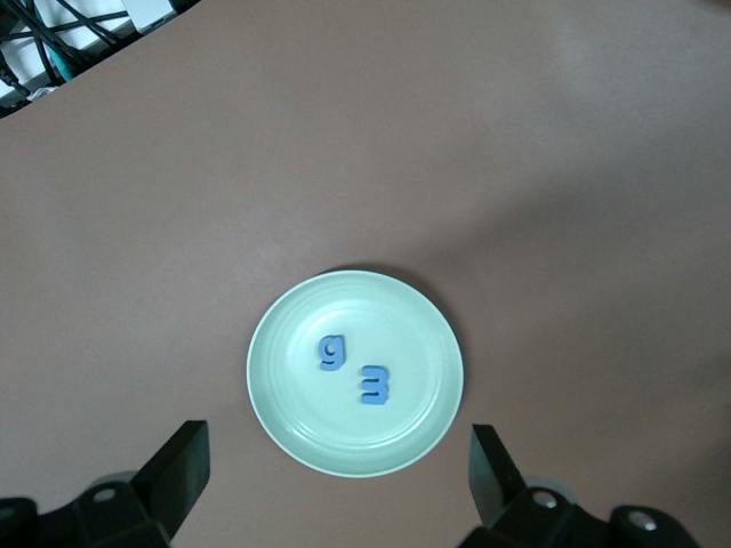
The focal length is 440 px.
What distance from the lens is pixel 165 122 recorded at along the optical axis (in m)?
0.409

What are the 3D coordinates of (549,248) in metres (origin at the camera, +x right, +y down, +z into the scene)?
(0.166, -0.028, 0.405)

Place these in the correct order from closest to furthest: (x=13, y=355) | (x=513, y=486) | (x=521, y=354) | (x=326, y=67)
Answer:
(x=513, y=486)
(x=326, y=67)
(x=521, y=354)
(x=13, y=355)

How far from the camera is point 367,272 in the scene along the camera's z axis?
0.393 meters

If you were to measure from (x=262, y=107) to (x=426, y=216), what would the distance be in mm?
180

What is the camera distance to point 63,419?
1.504 feet

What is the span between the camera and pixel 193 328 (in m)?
0.436

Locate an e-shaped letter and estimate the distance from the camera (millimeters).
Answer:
[376,383], 423 millimeters

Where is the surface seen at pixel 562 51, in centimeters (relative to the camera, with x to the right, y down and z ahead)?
(16.8, -19.7, 38.1)

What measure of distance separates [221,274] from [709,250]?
45.3 centimetres

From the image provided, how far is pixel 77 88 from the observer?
1.342ft

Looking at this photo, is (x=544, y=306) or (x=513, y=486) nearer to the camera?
(x=513, y=486)

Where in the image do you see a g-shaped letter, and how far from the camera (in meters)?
[330, 352], 0.427 meters

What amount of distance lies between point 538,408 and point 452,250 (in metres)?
0.176

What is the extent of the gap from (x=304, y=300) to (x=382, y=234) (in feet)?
0.312

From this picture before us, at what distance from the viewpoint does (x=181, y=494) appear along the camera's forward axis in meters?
0.127

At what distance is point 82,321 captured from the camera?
17.39 inches

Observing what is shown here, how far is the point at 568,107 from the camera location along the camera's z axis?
38.7 cm

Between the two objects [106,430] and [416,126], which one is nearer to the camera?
[416,126]
